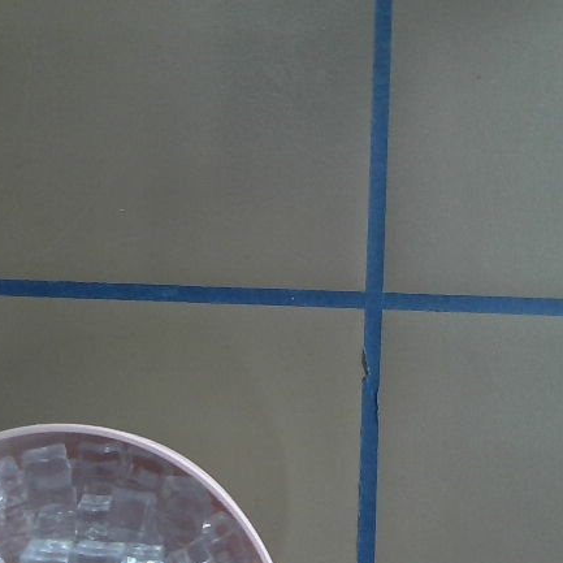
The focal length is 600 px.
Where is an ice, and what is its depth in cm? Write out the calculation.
Location: (183, 501)
Edges: (159, 512), (211, 512)
Size in the image = 211 - 159 = 52 px
Actual size ≈ 2.6 cm
Depth = focal length · actual size / size in the image = 600 · 2.6 / 52 = 30.0 cm
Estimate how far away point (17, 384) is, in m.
0.361
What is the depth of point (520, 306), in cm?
35.2
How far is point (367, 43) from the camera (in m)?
0.361
